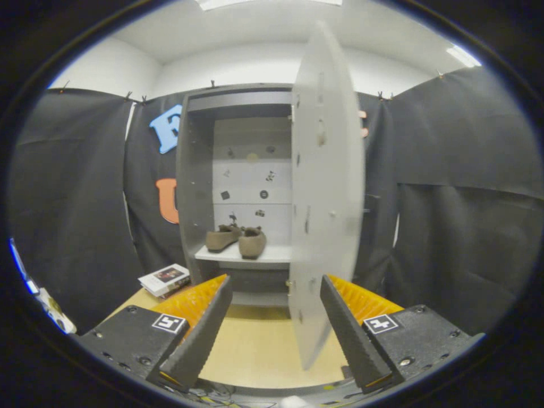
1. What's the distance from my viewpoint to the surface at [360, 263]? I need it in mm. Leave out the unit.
1073
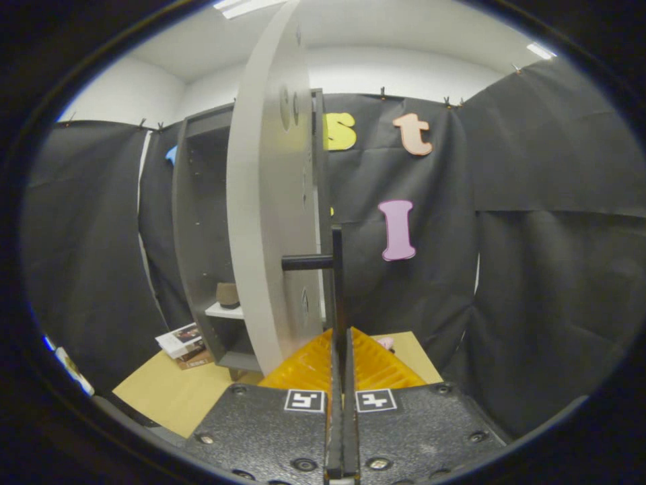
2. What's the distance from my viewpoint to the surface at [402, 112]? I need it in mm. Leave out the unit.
892
